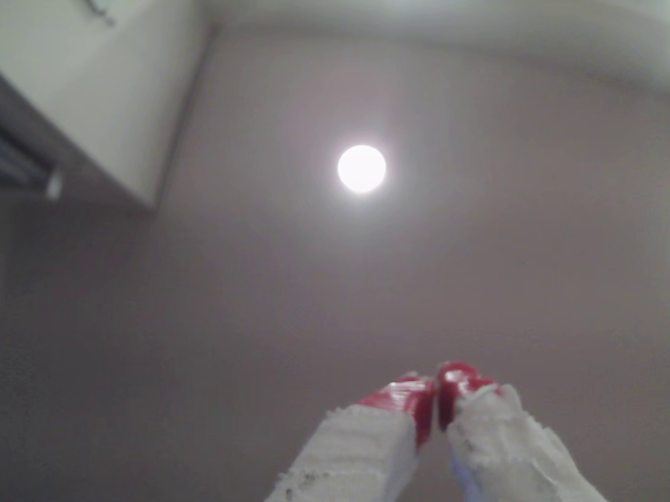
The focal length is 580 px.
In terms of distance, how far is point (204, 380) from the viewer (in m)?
0.58

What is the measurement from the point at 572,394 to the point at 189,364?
0.41 metres

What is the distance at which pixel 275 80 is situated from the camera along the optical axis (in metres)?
0.64

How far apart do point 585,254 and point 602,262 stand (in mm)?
23

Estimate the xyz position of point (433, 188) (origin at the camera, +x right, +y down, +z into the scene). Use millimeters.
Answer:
(103, -66, 602)

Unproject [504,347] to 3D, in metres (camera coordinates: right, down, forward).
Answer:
(0.173, 0.100, 0.564)

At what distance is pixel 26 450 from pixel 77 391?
0.13 metres

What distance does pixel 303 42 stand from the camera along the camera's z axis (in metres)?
0.64

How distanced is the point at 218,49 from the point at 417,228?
327 millimetres

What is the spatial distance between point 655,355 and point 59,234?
0.72m

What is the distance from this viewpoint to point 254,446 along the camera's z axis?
0.56 m

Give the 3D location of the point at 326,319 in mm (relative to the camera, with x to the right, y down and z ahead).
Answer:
(-9, 70, 583)

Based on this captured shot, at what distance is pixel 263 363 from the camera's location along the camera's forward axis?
578 mm

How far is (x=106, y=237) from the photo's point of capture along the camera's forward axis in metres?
0.62

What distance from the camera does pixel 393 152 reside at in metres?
0.61

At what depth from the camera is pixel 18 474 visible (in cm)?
57.3

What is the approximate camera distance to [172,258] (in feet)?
1.99

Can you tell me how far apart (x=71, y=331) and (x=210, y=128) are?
290 millimetres
